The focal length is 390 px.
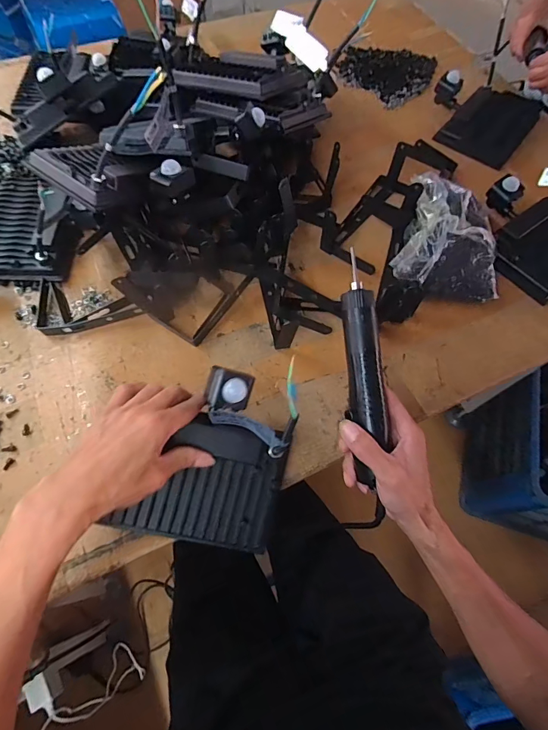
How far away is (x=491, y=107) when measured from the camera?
26.86 inches

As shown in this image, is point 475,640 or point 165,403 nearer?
point 165,403

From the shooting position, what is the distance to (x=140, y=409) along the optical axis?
0.345 metres

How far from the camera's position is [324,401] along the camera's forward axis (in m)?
0.467

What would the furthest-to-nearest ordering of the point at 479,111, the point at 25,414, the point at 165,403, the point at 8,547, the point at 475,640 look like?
the point at 479,111 → the point at 25,414 → the point at 475,640 → the point at 165,403 → the point at 8,547

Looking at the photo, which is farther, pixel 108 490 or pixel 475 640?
pixel 475 640

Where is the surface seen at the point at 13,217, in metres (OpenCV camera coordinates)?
(-0.367, -0.208, 0.546)

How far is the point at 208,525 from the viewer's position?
15.36 inches

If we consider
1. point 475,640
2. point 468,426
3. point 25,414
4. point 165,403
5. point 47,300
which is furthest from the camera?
point 468,426

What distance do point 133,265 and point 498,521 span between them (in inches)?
45.75

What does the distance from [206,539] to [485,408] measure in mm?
1078

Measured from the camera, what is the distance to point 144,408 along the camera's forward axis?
1.139 ft

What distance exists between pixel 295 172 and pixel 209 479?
0.491 m

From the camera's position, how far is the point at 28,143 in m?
0.592

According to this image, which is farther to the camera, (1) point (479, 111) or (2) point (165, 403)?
(1) point (479, 111)

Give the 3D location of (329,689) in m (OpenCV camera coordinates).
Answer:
(0.066, 0.385, 0.458)

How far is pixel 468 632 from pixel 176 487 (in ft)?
1.116

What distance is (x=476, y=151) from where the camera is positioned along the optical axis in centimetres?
71.2

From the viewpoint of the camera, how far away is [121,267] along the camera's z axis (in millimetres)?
553

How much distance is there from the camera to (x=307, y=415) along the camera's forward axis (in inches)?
18.29

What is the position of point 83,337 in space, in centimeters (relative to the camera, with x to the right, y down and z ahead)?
(-24.2, -3.5, 49.3)

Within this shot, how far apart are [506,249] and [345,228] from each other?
23.5cm

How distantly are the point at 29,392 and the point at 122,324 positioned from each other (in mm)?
135
